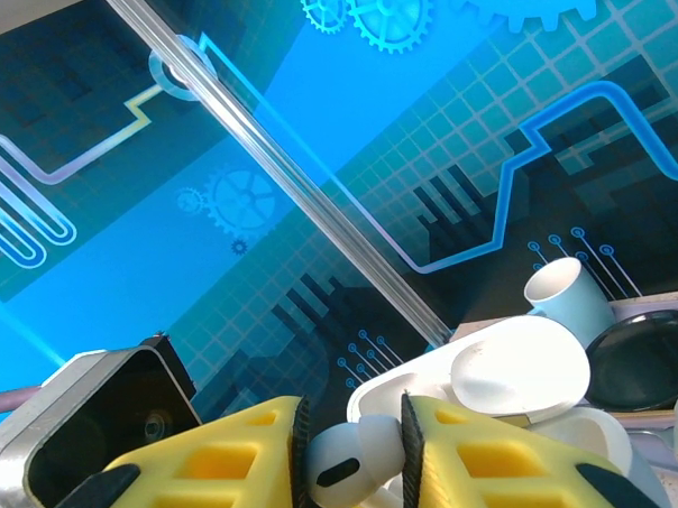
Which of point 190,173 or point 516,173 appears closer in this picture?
point 516,173

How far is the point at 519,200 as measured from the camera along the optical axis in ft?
2.024

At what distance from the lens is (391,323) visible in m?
0.930

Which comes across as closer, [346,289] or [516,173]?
[516,173]

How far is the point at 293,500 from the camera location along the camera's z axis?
0.243 ft

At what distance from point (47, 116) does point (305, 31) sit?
0.453 meters

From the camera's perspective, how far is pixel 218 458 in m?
0.071

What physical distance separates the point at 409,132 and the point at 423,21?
16.4 centimetres

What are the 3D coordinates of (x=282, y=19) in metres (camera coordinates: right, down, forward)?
(-0.086, -0.356, 0.666)

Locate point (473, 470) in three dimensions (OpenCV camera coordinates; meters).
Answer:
(0.022, 0.035, 0.070)

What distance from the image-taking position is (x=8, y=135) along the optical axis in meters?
0.700

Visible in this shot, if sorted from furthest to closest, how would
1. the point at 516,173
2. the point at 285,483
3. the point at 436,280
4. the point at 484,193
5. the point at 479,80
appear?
the point at 436,280
the point at 484,193
the point at 516,173
the point at 479,80
the point at 285,483

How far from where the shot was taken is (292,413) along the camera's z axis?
8.0 cm

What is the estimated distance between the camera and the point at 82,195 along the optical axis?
2.390ft

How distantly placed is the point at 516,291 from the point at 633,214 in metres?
0.250

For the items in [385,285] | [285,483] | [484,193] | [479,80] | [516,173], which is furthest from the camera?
[385,285]

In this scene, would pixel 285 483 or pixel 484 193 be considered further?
pixel 484 193

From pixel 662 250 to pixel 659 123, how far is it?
6.75 inches

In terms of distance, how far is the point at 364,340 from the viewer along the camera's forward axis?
0.893 metres

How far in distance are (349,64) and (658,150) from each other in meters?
0.411

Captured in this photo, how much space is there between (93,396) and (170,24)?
91.8 centimetres

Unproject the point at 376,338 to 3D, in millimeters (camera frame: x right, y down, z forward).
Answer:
(78, 174, 906)

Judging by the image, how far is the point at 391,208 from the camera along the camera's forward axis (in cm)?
80.2
